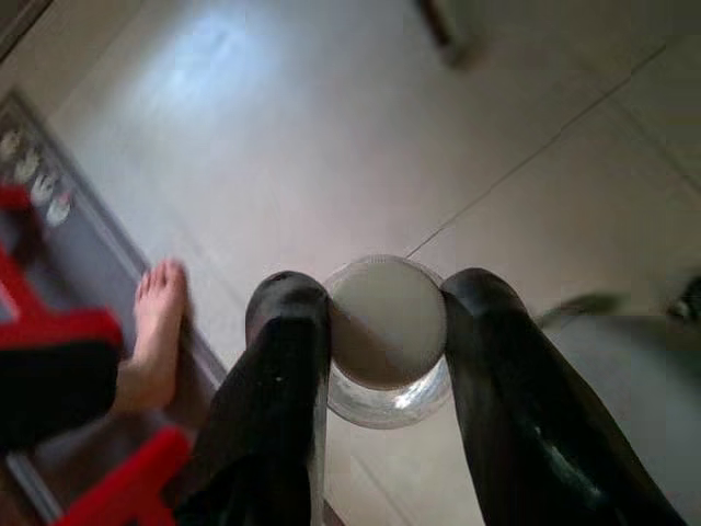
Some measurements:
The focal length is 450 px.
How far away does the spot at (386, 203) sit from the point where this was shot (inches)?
26.0 inches
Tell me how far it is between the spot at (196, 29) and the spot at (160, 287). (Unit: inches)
17.0 inches
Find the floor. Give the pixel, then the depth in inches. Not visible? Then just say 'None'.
(328, 141), 26.7 inches
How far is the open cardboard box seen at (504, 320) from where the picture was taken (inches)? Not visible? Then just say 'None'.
None
